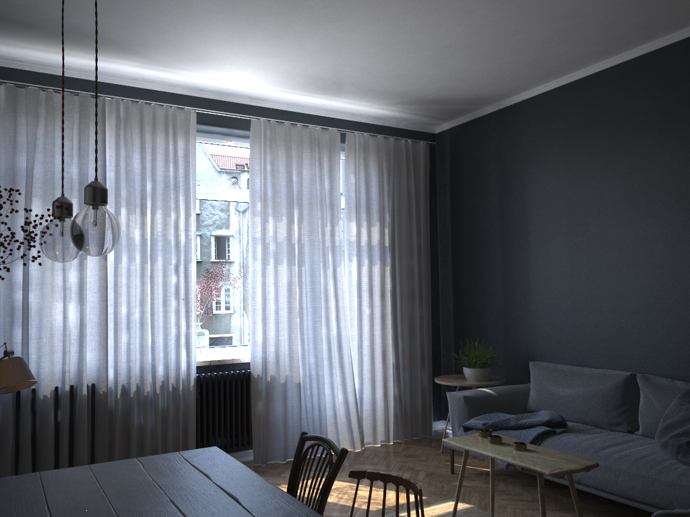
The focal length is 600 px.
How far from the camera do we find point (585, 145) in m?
4.50

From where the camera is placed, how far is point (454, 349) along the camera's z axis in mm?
5762

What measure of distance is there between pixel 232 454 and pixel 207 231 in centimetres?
183

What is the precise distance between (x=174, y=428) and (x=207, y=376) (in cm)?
45

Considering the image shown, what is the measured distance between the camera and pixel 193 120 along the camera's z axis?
4.59 m

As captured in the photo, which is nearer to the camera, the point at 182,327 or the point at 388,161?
the point at 182,327

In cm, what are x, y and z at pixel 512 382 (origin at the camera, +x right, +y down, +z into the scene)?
(143, 98, 511)

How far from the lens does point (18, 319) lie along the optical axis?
397cm

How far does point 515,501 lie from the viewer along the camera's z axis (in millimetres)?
3786

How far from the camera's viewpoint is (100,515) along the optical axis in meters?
1.67

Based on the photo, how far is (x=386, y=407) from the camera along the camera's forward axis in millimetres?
5332

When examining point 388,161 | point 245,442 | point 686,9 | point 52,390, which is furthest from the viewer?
point 388,161

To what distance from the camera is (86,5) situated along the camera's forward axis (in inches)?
134

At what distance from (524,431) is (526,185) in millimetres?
2096

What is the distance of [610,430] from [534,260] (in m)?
1.53

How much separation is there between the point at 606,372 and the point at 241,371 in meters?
2.69

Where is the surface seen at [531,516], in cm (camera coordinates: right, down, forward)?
(110, 147, 353)

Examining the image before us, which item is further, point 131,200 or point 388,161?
point 388,161

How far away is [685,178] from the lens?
3843mm

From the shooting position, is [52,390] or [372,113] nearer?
[52,390]

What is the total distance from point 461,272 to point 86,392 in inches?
133

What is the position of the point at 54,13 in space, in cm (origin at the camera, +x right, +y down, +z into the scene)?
(-169, -149, 348)

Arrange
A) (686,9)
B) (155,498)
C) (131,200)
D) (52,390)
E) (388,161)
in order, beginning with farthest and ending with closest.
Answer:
(388,161) > (131,200) > (52,390) > (686,9) > (155,498)
